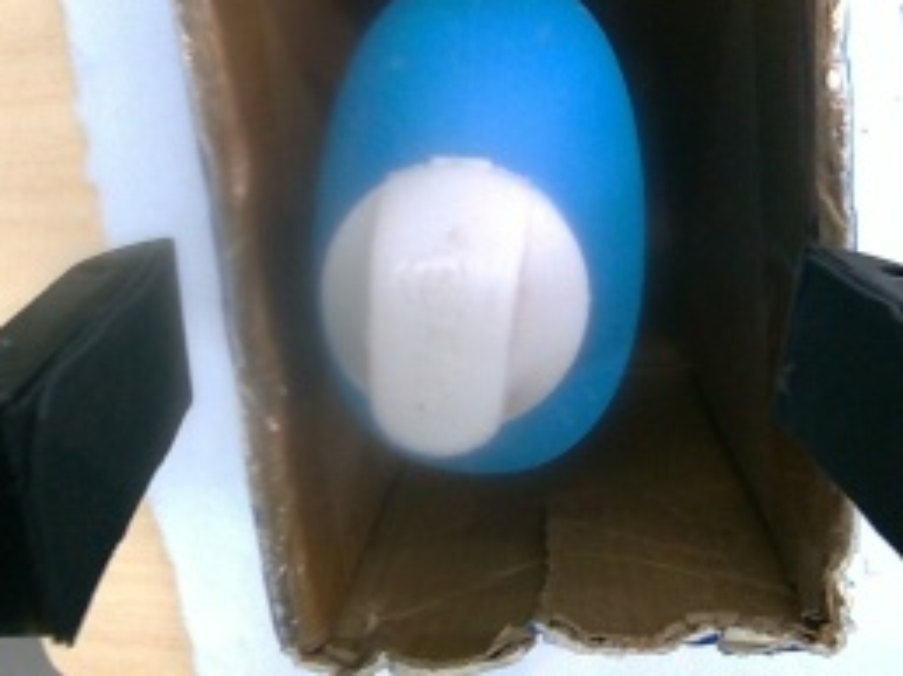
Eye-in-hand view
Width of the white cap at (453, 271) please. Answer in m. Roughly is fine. 0.03 m
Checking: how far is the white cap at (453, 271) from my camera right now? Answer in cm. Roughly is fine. 8 cm
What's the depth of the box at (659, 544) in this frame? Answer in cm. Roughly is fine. 15 cm
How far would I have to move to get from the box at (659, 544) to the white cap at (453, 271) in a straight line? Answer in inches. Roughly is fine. 4 in
